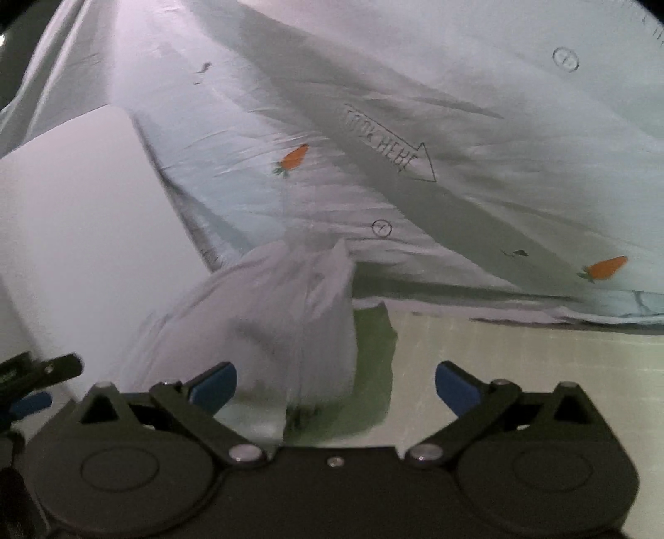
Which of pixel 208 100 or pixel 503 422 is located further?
pixel 208 100

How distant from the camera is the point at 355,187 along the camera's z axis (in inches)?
17.06

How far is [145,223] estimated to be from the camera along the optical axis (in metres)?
0.502

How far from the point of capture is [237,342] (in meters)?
0.293

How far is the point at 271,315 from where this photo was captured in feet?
1.013

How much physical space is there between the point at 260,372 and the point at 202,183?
416mm

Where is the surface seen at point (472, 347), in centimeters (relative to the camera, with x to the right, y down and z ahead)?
(17.9, 7.8, 38.8)

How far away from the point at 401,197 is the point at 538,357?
277mm

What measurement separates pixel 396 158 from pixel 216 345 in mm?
299

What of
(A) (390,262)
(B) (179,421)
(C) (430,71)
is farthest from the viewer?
(A) (390,262)

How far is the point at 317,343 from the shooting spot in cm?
30.0

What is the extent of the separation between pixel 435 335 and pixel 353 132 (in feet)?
0.988

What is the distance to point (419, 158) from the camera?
33.6 centimetres

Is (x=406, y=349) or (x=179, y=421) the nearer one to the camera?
(x=179, y=421)

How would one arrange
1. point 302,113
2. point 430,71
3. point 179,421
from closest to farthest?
point 179,421, point 430,71, point 302,113

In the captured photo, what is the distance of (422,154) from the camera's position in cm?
33.1

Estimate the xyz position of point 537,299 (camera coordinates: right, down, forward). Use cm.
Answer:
(28.2, 1.4, 38.1)

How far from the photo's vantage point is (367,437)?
325 mm

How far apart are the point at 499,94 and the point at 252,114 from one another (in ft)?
1.210

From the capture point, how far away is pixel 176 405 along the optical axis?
7.1cm

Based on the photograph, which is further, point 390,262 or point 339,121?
point 390,262

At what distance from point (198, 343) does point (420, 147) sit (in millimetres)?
332

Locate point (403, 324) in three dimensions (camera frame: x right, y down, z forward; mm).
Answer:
(98, 54, 475)
